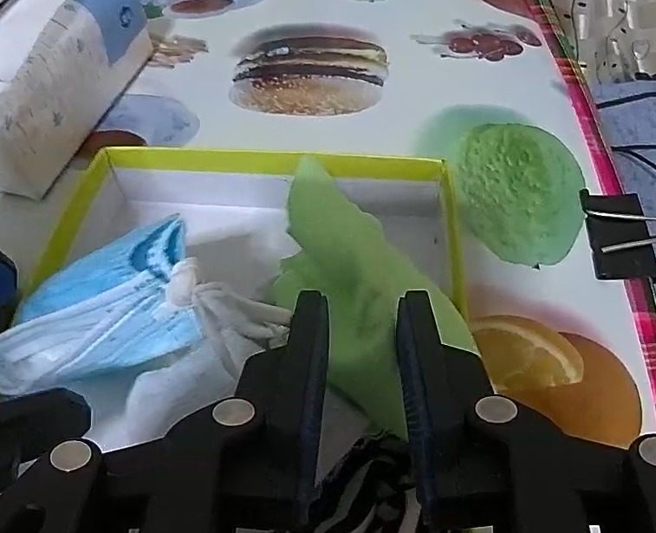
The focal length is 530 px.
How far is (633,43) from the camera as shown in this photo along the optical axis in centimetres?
47.8

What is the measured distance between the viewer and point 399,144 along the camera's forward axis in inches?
10.16

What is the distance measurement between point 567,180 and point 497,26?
143 millimetres

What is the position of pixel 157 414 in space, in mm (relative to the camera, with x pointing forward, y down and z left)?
(134, 41, 45)

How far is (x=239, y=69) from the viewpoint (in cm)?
30.3

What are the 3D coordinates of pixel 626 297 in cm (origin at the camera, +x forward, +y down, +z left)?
(19.9, 1.7, -12.3)

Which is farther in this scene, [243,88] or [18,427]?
[243,88]

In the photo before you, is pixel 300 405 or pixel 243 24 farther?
pixel 243 24

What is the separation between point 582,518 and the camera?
58 mm

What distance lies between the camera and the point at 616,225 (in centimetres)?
22.0

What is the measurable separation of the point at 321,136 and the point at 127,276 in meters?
0.154

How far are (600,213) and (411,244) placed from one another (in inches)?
3.64

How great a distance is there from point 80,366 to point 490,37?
302mm

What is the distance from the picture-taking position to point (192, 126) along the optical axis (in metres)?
0.272

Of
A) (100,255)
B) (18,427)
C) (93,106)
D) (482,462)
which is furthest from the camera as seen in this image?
(93,106)

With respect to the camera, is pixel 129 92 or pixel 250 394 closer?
pixel 250 394

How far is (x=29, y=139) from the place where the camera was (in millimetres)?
220

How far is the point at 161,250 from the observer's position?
13.4 cm

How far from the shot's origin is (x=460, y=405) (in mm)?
84

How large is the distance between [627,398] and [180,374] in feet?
0.505

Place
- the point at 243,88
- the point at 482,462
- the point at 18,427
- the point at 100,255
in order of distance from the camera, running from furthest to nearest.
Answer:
1. the point at 243,88
2. the point at 100,255
3. the point at 18,427
4. the point at 482,462

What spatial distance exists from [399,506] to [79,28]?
0.256 metres

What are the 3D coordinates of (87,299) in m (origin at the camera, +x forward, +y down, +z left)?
(0.137, 0.011, 0.066)
